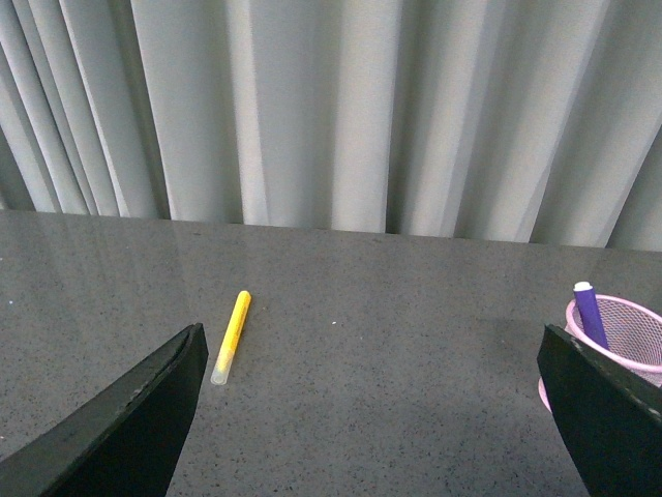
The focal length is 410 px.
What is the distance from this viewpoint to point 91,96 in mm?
552

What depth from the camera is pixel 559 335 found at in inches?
3.67

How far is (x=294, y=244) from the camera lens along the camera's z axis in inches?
25.04

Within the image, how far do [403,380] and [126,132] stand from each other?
527mm

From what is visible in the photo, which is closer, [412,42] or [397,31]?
[397,31]

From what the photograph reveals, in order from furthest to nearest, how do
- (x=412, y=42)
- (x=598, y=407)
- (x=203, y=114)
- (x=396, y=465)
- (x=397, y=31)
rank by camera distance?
(x=203, y=114), (x=412, y=42), (x=397, y=31), (x=396, y=465), (x=598, y=407)

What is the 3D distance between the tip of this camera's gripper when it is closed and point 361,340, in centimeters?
36.7

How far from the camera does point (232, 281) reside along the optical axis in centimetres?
54.6

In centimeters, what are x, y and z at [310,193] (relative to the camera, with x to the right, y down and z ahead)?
(-3.3, -9.9, 67.1)

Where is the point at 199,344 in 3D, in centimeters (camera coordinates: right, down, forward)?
(-3.1, 2.1, 9.7)

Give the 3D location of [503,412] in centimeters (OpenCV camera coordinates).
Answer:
(16.1, 14.8, 38.4)

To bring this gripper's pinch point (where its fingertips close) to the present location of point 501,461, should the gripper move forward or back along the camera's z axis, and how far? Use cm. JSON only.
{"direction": "forward", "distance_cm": 24.0}

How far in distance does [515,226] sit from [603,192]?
0.135 meters

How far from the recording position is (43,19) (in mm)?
506

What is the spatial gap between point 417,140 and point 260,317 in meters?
0.348

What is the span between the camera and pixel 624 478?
75 millimetres

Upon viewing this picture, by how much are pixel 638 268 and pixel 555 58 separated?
1.099 ft

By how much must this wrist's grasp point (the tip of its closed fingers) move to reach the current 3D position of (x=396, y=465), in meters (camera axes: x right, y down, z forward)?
(0.045, 0.151, 0.234)

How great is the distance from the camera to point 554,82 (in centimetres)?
54.1

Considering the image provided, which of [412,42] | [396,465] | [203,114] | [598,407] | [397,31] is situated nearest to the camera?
[598,407]

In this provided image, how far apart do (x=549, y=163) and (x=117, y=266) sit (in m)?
0.633

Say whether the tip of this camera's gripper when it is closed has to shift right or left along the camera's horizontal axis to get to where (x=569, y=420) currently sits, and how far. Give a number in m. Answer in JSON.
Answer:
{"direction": "right", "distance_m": 0.043}

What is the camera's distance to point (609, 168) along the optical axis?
2.009 feet

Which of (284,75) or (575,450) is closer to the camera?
(575,450)

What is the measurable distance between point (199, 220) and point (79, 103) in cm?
23.5

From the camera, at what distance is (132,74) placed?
585 millimetres

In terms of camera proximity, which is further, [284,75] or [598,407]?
[284,75]
